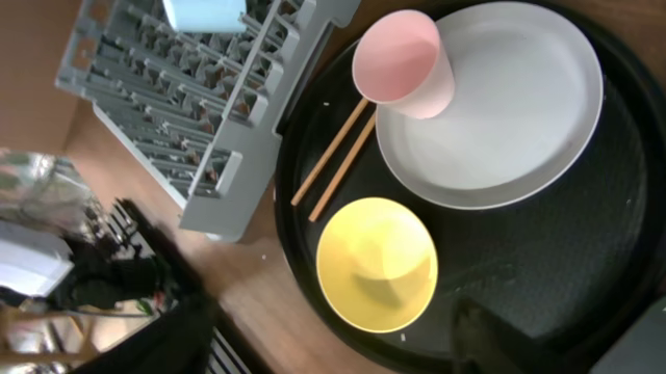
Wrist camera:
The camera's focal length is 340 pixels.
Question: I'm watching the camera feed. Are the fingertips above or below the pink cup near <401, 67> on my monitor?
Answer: below

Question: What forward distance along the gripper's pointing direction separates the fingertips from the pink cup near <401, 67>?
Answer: 0.272 metres

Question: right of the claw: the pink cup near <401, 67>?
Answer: yes

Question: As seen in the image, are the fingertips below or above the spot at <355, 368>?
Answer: above

